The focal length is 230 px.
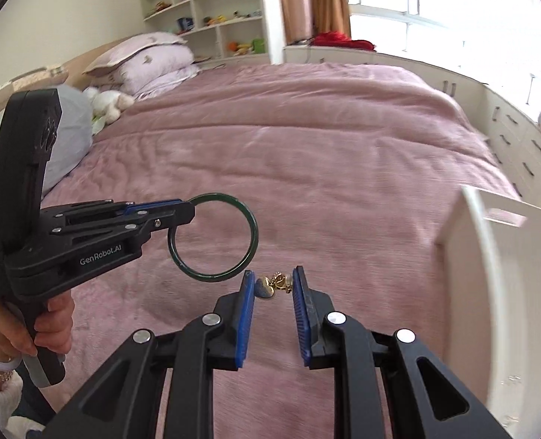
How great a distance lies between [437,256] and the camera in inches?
8.96

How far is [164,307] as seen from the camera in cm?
24.0

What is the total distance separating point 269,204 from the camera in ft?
1.095

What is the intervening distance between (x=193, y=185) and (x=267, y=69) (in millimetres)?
1094

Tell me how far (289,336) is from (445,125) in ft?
2.110

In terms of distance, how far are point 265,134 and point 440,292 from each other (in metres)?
0.455

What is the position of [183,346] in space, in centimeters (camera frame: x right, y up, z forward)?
(-2.8, -4.1, 6.2)

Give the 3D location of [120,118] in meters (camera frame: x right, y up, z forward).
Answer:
(-0.735, 0.487, 0.859)

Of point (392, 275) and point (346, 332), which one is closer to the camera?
point (346, 332)

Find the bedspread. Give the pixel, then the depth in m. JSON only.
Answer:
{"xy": [312, 156], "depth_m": 0.413}

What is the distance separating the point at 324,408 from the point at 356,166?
0.361m

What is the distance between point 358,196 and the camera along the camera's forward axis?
0.321m

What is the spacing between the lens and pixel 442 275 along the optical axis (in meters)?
0.210

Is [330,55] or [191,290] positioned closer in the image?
[191,290]

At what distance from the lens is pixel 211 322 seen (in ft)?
0.248

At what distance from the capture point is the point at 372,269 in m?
0.236

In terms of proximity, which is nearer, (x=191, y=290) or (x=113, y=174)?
(x=191, y=290)

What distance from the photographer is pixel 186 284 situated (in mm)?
255
